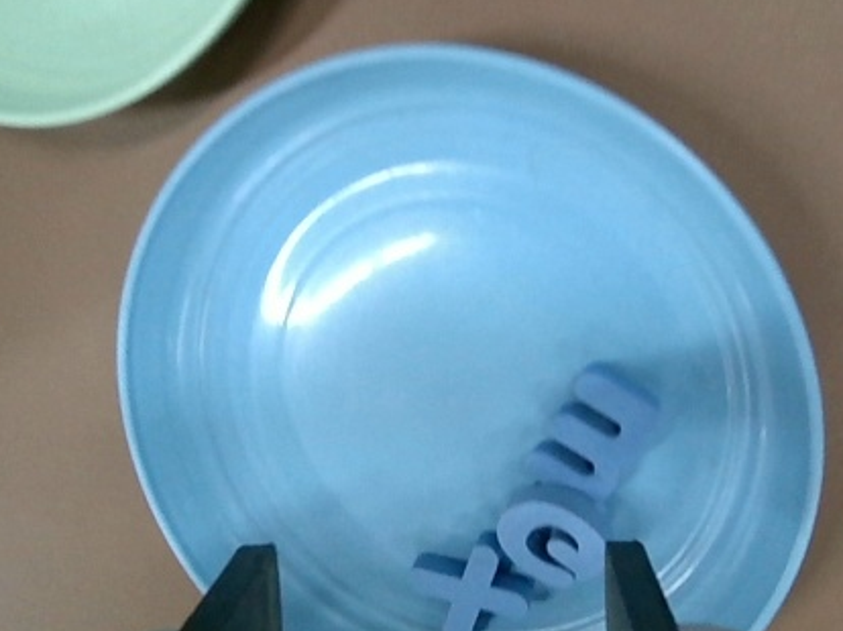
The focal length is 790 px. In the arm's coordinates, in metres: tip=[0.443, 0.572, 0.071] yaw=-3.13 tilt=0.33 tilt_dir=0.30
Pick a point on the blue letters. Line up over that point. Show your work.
Blue letters: at (540, 522)
Going straight down, the gripper lands at: (526, 444)
Offset right in the image ~ 0.006 m
Offset up in the image ~ -0.019 m
Image right, in the arm's axes = (cos(yaw), sin(yaw)) = (cos(-3.13), sin(-3.13)) = (-1.000, -0.012)
Image up, in the arm's axes = (-sin(yaw), cos(yaw)) = (0.012, -1.000)
Move = offset right * image right + offset up * image up = 0.006 * (-1.000, -0.012) + (-0.019) * (0.012, -1.000) = (-0.006, 0.019) m
New position = tip + move = (0.443, 0.572) + (-0.006, 0.019) = (0.437, 0.591) m
Length of the move = sqrt((-0.006)**2 + 0.019**2) = 0.01992 m
Lined up before moving (within 0.02 m)? 0.01992 < 0.02, so yes
